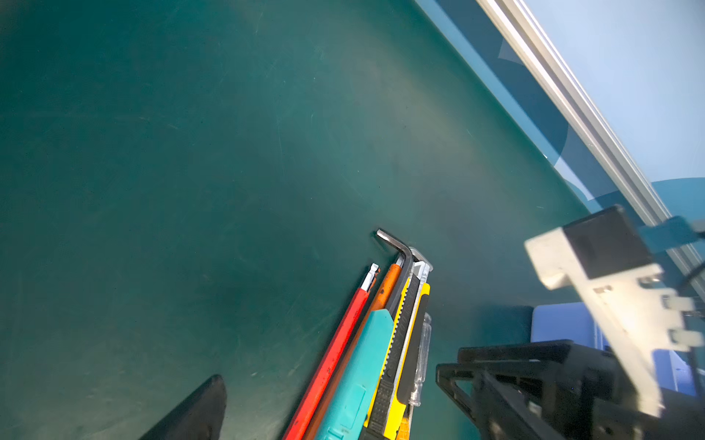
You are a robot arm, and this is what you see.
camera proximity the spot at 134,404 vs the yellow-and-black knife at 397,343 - The spot at 134,404
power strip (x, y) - No power strip visible
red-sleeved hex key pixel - 335,358
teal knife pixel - 358,380
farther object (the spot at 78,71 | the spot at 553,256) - The spot at 78,71
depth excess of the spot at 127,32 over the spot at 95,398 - 46 millimetres
